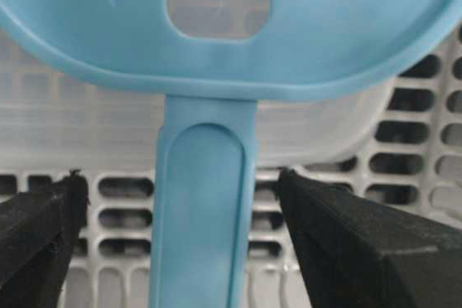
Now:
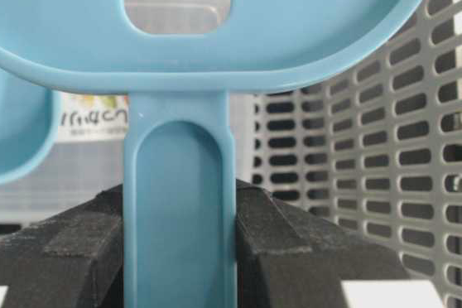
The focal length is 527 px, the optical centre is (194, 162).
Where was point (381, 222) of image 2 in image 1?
out of view
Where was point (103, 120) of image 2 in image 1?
out of view
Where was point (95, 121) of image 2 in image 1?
out of view
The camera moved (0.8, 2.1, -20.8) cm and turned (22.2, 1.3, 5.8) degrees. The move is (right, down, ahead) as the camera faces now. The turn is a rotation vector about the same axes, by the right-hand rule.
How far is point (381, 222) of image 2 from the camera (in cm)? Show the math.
Same point in image 1: out of view, so can't triangulate
Estimated depth ≈ 33.2 cm
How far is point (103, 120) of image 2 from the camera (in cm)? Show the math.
Same point in image 1: out of view, so can't triangulate
Estimated depth ≈ 34.2 cm
